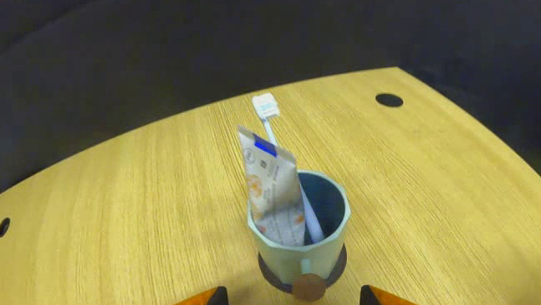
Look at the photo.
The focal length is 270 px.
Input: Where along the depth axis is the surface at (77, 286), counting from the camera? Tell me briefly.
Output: Estimated at 238 mm.
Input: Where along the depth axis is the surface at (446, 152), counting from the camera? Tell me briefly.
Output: Estimated at 339 mm.
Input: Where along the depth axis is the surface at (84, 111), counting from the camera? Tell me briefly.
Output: Estimated at 445 mm.
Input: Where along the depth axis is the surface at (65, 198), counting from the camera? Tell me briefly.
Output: Estimated at 376 mm.
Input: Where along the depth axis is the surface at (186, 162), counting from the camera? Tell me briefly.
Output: Estimated at 393 mm.
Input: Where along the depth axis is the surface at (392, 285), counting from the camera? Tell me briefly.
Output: Estimated at 206 mm.
